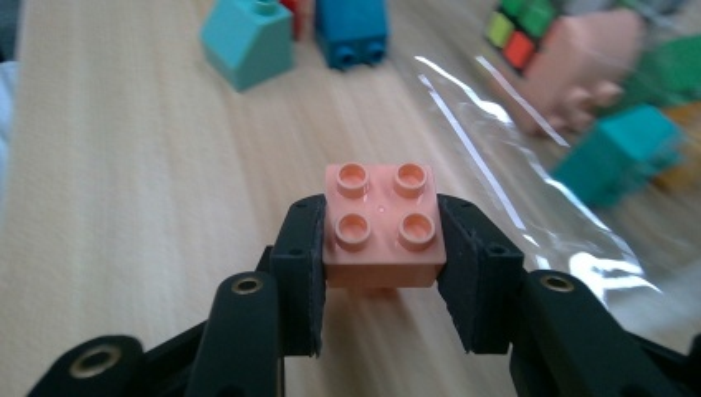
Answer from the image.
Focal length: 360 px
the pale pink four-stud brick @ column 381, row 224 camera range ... 8.4 cm
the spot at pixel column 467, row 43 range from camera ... 20.3 cm
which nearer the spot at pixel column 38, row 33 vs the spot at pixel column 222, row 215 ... the spot at pixel column 222, row 215
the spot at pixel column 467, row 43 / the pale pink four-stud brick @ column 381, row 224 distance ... 16.3 cm
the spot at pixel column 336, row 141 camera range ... 15.6 cm
